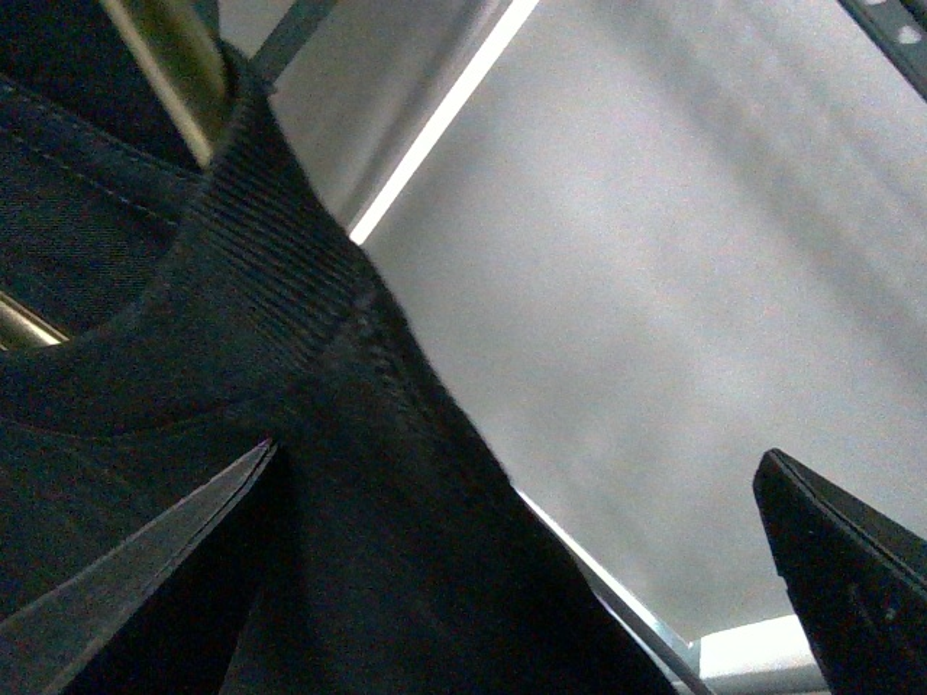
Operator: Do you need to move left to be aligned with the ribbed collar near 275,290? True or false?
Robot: True
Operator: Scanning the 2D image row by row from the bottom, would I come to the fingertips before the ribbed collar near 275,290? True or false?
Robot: True
